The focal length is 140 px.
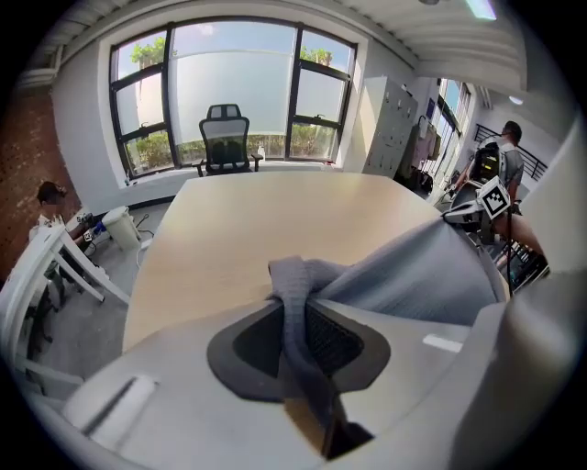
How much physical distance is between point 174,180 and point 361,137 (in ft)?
8.729

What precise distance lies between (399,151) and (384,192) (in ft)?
7.091

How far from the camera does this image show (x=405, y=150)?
2004mm

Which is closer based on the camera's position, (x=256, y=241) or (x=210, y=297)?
(x=210, y=297)

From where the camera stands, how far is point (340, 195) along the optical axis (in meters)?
0.389

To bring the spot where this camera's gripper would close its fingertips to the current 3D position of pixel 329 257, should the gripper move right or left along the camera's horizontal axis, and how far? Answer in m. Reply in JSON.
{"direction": "right", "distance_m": 0.052}

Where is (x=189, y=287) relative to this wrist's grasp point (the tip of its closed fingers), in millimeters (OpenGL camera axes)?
(-139, -18, -38)

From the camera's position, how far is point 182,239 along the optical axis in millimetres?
206

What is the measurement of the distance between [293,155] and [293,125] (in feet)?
1.576

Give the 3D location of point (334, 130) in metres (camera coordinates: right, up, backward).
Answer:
(0.730, 1.736, -1.990)

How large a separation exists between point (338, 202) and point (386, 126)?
2054 millimetres

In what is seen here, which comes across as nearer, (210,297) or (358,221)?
(210,297)

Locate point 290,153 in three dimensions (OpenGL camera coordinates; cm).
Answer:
(-1.8, 128.4, -207.3)

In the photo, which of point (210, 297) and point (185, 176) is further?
point (185, 176)

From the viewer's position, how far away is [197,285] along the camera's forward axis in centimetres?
15.2

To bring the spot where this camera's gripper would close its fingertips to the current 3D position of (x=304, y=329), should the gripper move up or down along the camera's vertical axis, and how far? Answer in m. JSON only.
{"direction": "down", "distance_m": 0.021}

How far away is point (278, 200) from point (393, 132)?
229.7cm

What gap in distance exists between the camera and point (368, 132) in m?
1.489

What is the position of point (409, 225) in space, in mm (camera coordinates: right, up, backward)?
(323, 20, -311)

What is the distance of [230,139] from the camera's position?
124.1 centimetres

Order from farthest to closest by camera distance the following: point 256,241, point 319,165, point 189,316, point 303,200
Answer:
point 319,165 → point 303,200 → point 256,241 → point 189,316

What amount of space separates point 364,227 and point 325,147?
96.47 inches

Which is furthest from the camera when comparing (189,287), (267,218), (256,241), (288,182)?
(288,182)

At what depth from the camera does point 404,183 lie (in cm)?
236.9

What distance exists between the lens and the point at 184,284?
0.150 meters

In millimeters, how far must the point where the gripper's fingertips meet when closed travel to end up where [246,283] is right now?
86

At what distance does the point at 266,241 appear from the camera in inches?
8.75
